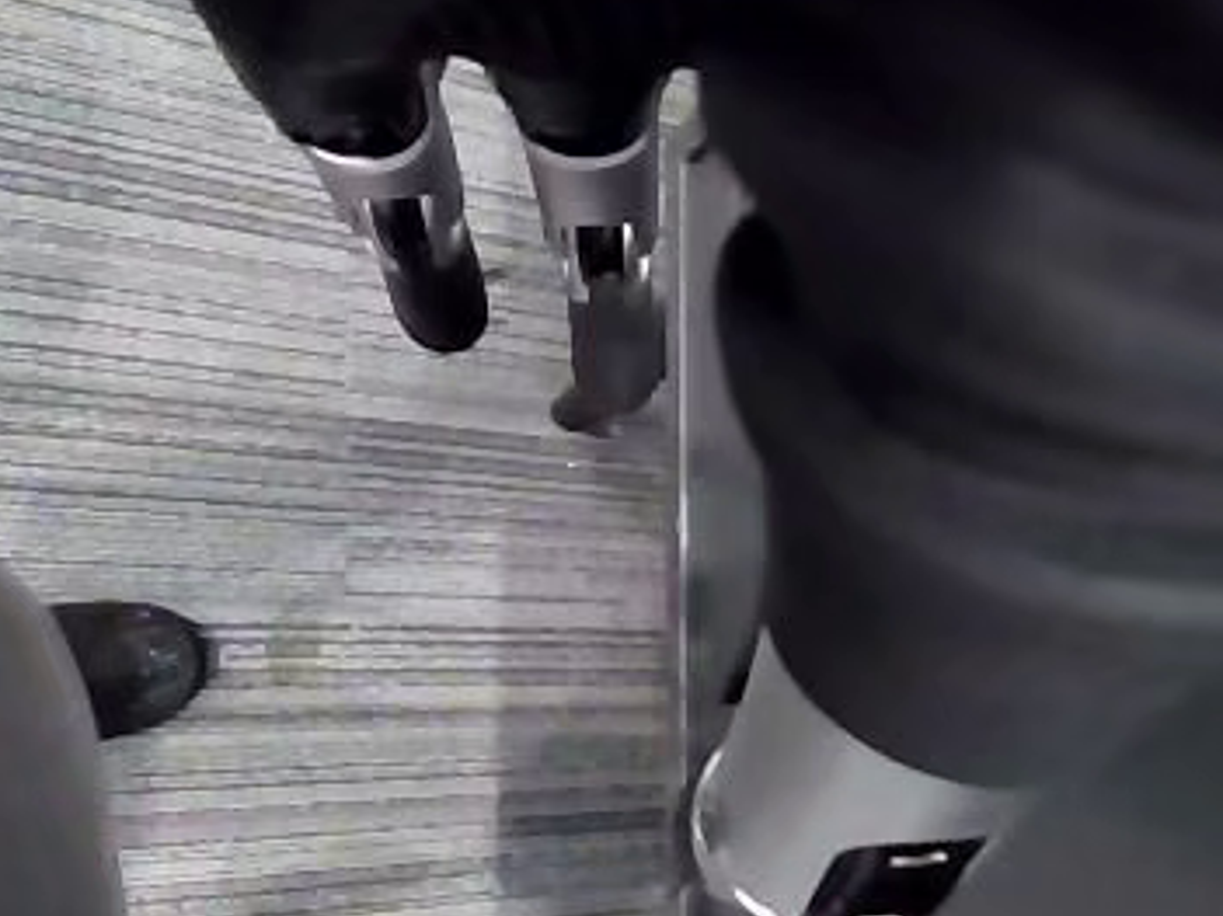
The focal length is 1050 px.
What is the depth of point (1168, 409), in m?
0.065
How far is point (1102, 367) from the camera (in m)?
0.064
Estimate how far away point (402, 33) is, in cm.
9.4
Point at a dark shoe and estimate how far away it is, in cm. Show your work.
Location: (137, 653)
Opposite edges: (121, 605), (166, 718)
Span in the image = sqrt((166 - 121)^2 + (718 - 605)^2) = 122 px
Actual span ≈ 5.7 cm
Distance = focal length * actual span / span in the image = 1050 * 5.7 / 122 = 49.1 cm
